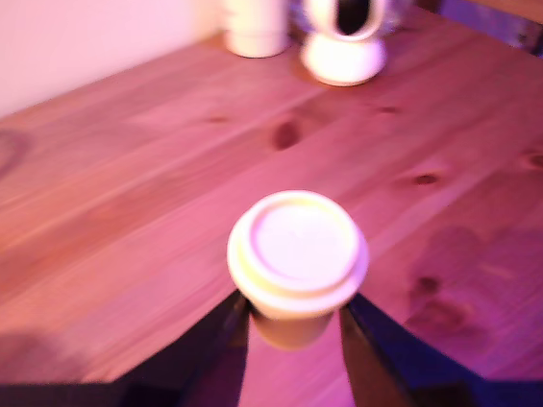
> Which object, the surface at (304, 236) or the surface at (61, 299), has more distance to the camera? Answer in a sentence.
The surface at (61, 299) is further.
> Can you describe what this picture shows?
Two dark gripper fingers are around a small cup-shaped object with a pale lid above a wooden surface, with blurry white objects in the background under pinkish light.
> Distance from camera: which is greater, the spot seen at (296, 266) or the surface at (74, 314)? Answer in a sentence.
The surface at (74, 314) is deeper.
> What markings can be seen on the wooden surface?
The wood has visible grain lines and several dark knots.
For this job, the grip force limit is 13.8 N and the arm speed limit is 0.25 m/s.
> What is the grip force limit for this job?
The grip force limit is 13.8 N.
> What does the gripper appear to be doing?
It seems to be picking up or holding a small cup-shaped object with a pale lid.
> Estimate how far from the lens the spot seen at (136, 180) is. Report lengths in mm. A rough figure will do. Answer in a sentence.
I'd say 384 mm.
